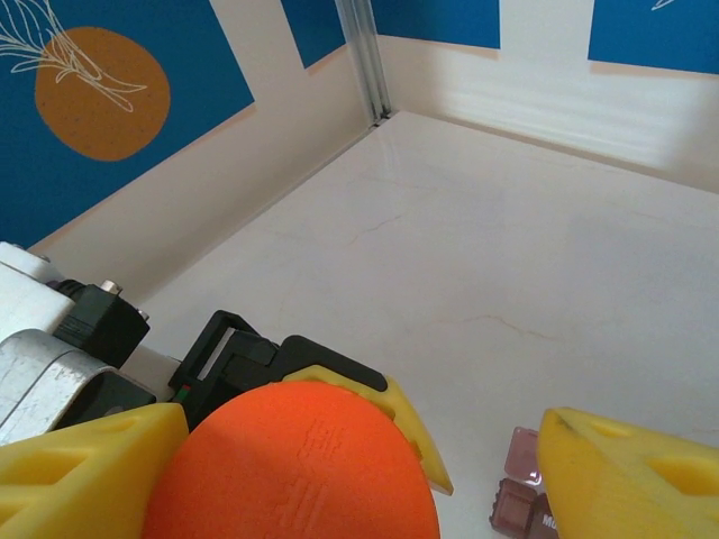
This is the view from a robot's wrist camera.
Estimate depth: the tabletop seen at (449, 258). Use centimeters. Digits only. 55.0
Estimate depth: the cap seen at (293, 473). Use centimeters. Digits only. 7.2
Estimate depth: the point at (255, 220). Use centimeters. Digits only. 70.8
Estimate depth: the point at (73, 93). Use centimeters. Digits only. 53.9
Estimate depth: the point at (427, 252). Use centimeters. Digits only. 56.7
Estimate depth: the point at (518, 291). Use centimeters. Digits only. 49.1
